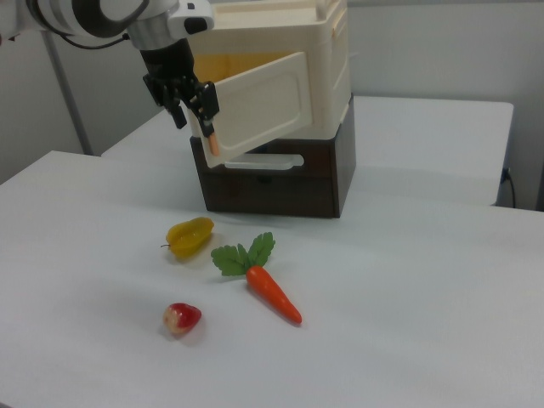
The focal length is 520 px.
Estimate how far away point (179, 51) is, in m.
0.784
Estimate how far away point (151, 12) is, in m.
0.725
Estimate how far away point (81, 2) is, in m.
0.631
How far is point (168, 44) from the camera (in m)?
0.761
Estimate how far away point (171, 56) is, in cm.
77.9
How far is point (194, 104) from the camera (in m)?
0.847
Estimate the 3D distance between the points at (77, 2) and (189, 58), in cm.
20.8
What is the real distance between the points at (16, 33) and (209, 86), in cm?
27.6
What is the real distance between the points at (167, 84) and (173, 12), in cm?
13.2
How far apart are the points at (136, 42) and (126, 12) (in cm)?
10.1
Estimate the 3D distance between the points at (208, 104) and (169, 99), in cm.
8.4
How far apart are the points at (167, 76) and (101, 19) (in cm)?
16.4
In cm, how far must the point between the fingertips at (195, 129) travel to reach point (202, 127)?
4.1
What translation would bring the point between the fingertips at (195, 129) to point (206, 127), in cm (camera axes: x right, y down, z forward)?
2.3, 0.2, -3.6
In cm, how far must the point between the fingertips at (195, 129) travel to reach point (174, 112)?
4.7
